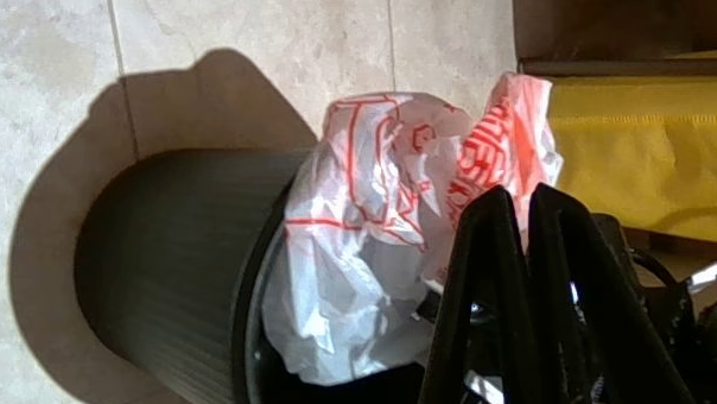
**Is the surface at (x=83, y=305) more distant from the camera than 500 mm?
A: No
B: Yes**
B: Yes

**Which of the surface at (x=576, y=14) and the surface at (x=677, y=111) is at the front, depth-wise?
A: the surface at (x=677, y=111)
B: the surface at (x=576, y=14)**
A: the surface at (x=677, y=111)

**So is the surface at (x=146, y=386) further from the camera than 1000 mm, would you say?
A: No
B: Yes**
A: No

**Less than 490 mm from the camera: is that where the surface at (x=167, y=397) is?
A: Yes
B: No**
B: No

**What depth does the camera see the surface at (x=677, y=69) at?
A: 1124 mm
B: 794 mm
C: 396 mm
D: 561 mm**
B: 794 mm

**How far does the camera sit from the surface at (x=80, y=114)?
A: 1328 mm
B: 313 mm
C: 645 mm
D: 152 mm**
C: 645 mm

